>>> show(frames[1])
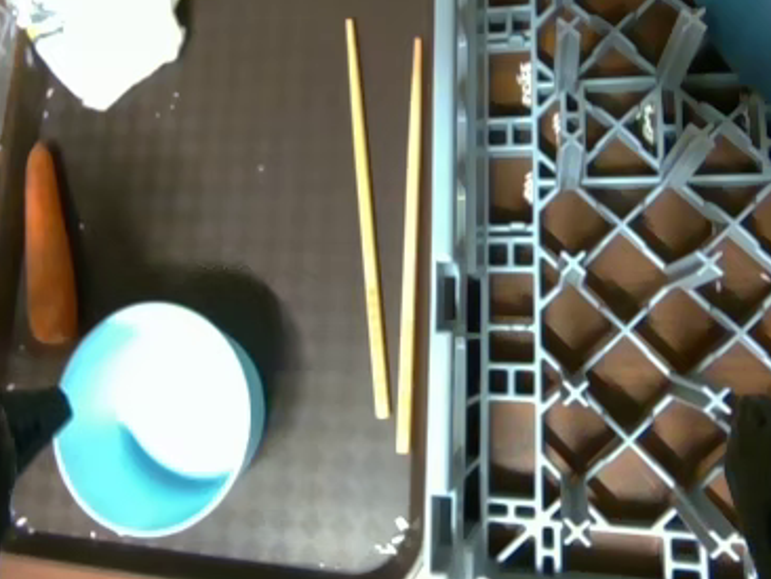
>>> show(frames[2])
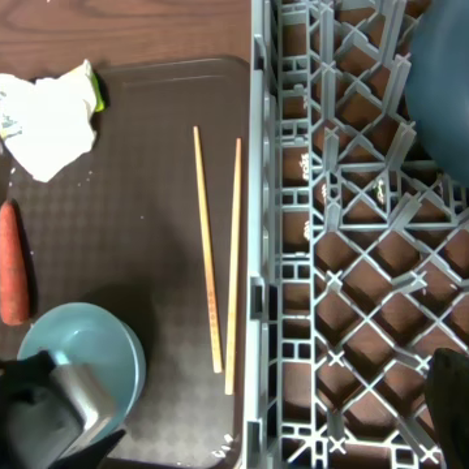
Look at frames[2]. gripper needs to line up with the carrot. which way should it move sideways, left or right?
left
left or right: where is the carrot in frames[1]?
left
